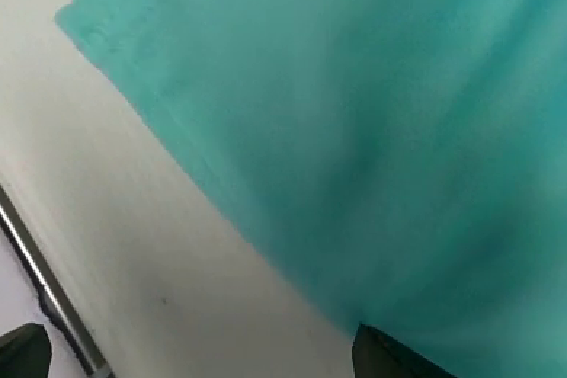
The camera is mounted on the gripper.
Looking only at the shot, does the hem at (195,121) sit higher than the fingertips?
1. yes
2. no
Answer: 1.
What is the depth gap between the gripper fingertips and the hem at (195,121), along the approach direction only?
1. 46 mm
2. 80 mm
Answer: 1.
